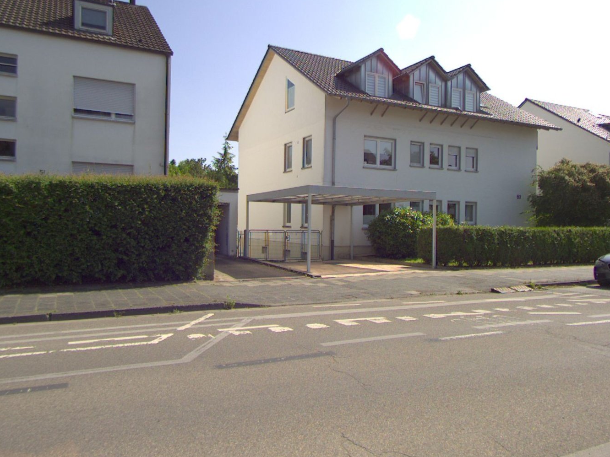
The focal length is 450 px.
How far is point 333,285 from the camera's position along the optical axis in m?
10.7

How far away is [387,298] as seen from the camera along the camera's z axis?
914 centimetres

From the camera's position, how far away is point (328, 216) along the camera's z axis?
802 inches

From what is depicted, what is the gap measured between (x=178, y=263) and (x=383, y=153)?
15327mm

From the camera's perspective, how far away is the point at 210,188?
35.6 ft

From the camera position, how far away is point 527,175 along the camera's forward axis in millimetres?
27013

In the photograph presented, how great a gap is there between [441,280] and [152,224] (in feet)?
25.1

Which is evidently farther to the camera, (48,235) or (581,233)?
(581,233)

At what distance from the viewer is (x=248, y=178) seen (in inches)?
1081

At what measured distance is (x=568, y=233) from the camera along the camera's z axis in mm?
19396

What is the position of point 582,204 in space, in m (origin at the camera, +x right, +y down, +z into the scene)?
(13.51, -1.15, 23.39)

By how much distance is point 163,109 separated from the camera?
652 inches

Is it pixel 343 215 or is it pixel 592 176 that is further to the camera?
pixel 592 176

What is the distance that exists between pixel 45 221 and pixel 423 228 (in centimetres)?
1271

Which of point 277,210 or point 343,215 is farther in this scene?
point 277,210

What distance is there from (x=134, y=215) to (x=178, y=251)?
1399 millimetres

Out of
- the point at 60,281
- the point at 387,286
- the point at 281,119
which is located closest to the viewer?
the point at 60,281

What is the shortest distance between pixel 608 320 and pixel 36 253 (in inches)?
417

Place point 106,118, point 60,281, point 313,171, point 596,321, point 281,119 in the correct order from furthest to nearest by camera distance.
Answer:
point 281,119
point 313,171
point 106,118
point 60,281
point 596,321

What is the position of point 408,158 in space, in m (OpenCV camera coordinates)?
(5.04, -3.34, 22.72)

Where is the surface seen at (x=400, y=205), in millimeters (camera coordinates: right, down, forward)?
(4014, -958, 19665)

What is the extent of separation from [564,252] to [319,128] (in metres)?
11.2

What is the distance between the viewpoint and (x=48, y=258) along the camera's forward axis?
9285 millimetres
